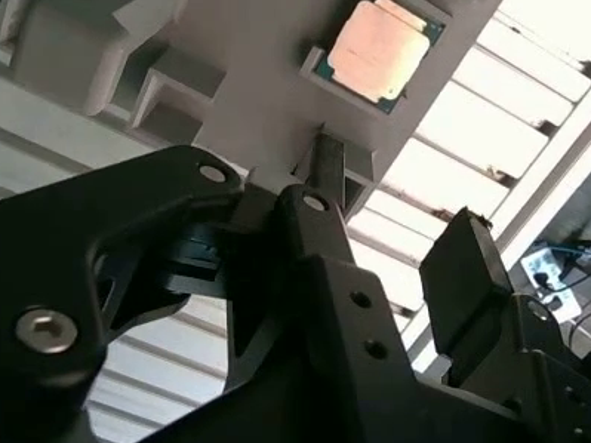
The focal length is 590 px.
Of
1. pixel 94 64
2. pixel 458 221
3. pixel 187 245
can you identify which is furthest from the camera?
pixel 94 64

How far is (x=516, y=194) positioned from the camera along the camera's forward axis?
357 mm

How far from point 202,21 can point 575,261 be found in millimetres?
1193

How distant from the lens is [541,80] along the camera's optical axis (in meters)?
0.32

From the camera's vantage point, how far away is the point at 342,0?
302 millimetres

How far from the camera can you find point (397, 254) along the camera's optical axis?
15.25 inches

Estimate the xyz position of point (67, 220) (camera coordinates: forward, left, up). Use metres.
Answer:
(0.085, 0.032, 0.000)

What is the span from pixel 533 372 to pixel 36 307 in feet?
0.24

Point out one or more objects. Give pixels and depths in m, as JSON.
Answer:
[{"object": "cpu", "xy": [379, 45], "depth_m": 0.297}]

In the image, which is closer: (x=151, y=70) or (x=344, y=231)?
(x=344, y=231)

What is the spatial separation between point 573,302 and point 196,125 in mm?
1281

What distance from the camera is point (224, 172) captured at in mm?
115

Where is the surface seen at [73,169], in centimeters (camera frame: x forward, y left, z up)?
(37.2, 13.4, 3.1)

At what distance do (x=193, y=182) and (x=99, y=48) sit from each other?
3.87 inches

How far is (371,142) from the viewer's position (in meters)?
0.34

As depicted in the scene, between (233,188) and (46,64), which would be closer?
(233,188)

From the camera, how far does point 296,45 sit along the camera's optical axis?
315 millimetres

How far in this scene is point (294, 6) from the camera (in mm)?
305
